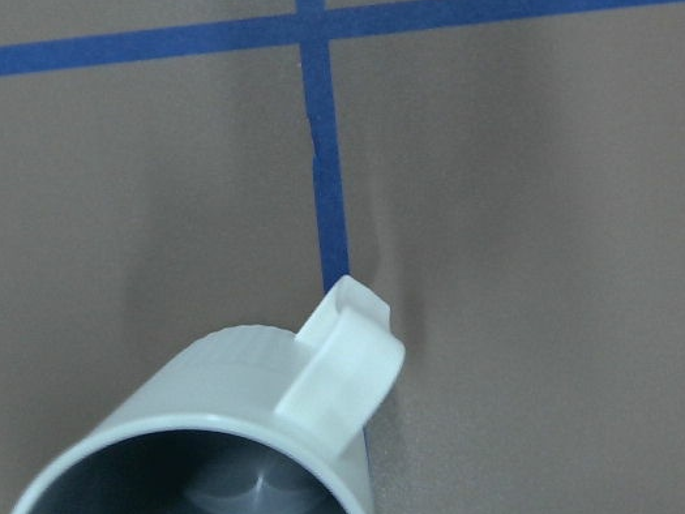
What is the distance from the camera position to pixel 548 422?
22.2cm

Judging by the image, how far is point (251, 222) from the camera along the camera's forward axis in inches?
8.44

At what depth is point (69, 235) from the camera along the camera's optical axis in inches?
8.48

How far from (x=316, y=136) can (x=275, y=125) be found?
15 mm

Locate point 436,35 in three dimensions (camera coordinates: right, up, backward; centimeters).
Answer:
(3.2, 7.6, -20.6)

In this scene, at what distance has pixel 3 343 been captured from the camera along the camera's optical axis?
22.0cm

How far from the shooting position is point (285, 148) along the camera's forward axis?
21.1cm

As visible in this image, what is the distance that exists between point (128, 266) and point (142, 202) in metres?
0.024

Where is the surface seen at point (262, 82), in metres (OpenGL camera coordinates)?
(-0.028, 0.061, -0.208)

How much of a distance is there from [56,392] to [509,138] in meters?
0.188

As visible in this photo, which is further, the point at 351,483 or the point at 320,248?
the point at 320,248

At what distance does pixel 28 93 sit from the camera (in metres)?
0.210

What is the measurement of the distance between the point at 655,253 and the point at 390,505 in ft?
0.433

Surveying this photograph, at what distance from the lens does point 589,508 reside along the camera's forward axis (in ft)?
0.740

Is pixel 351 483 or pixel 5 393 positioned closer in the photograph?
pixel 351 483

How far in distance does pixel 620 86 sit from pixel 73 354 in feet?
0.709

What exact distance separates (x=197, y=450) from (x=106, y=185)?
10.1 centimetres

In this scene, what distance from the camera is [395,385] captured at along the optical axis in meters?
0.221

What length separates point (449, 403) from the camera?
0.727ft

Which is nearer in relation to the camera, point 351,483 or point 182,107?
point 351,483

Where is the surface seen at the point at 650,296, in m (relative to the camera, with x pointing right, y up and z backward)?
(0.109, -0.014, -0.216)
